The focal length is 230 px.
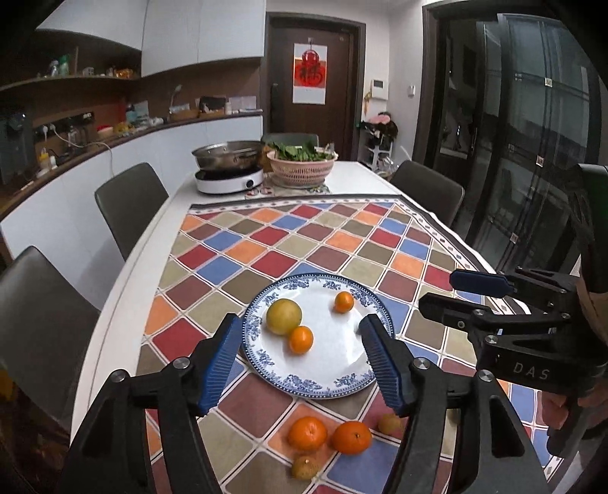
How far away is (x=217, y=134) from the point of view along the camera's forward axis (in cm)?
159.3

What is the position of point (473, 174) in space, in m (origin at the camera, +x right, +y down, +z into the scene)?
(1.213, -0.593, 1.239)

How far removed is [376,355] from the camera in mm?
99

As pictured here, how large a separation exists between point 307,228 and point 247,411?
424 millimetres

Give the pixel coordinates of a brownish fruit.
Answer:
[305,467]

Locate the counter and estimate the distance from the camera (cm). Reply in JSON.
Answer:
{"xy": [353, 179], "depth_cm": 91.4}

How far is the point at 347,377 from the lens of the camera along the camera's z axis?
257 millimetres

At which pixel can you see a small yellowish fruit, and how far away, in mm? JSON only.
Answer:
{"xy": [388, 424], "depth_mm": 195}

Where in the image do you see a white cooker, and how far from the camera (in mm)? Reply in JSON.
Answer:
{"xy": [229, 179], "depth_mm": 683}

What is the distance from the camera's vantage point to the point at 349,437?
17.9 centimetres

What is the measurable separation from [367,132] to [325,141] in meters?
0.470

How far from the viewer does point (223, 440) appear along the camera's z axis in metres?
0.192

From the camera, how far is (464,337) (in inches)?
11.99

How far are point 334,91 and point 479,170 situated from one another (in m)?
1.587

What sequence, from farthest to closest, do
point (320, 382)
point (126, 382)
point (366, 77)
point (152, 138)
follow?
point (366, 77)
point (152, 138)
point (320, 382)
point (126, 382)

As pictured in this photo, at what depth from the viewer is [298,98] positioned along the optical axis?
1915 mm

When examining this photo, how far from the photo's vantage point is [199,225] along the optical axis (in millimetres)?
567

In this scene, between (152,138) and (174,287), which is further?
(152,138)

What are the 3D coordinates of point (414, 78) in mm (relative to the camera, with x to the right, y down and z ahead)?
(965, -1542, 1384)

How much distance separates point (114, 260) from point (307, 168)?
1.073 meters

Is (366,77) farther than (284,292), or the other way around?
(366,77)
